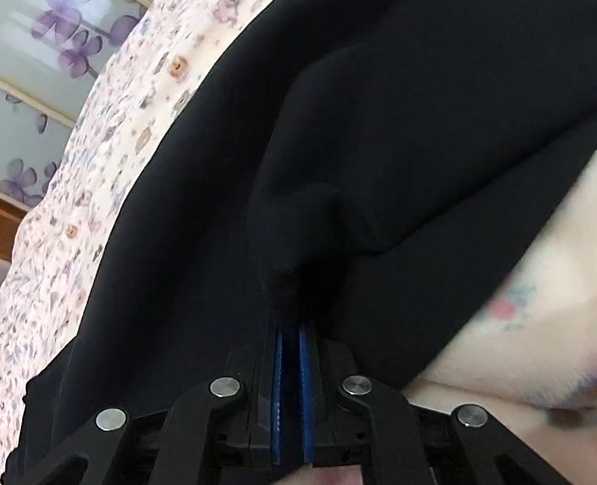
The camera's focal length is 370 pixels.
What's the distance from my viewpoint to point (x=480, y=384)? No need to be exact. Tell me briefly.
Estimated at 79 millimetres.

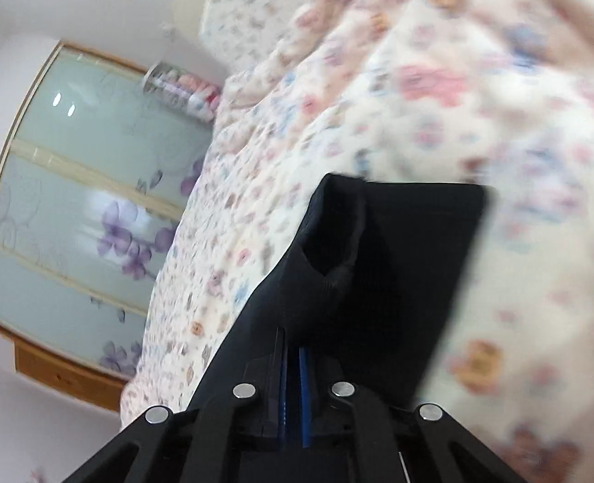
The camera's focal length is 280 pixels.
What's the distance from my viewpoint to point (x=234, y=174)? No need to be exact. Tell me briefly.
Estimated at 593 millimetres.

